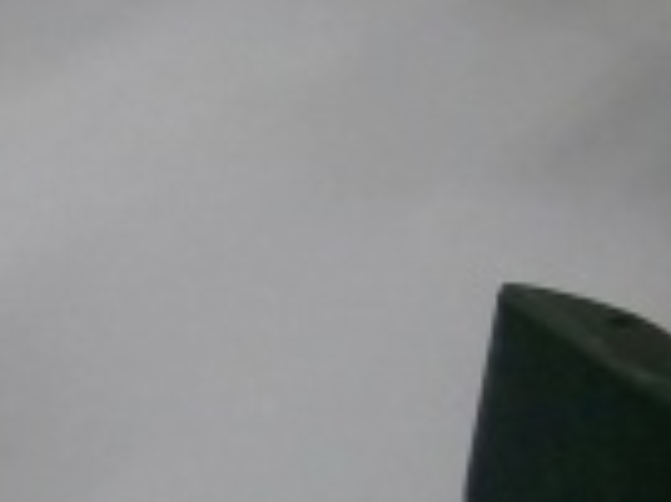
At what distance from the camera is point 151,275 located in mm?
221

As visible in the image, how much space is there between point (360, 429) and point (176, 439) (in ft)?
0.14

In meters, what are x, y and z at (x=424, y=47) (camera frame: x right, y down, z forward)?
(0.021, -0.053, 0.307)

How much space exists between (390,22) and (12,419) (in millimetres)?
166

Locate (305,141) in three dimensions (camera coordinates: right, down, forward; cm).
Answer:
(-0.8, -2.5, 26.5)

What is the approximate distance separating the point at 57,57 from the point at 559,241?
129mm

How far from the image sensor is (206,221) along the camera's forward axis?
236 mm

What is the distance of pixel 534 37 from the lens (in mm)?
331

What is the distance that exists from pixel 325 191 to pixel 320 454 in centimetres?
6.9

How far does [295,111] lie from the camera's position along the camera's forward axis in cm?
27.0

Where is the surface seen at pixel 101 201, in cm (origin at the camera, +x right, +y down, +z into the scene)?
(-4.9, -1.1, 22.5)

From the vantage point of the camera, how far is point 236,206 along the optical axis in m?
0.24

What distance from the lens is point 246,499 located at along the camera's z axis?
0.20 meters

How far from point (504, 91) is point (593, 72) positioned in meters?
0.04

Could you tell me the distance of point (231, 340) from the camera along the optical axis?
221mm

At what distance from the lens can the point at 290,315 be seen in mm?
232

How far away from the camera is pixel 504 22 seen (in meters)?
0.33
